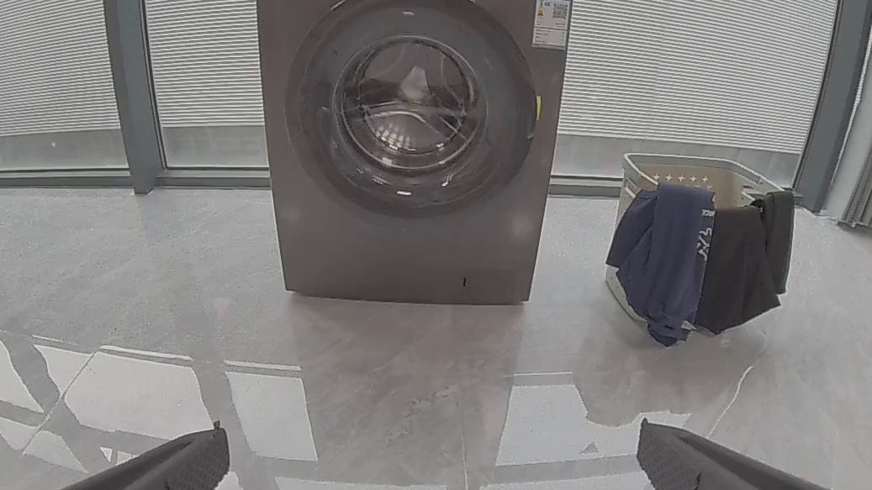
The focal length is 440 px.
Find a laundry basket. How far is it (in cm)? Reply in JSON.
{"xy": [736, 186], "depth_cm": 102.8}
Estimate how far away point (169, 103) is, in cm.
157.4
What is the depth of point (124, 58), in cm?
135.1
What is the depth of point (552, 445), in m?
0.69
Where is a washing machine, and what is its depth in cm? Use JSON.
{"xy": [410, 34], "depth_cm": 76.5}
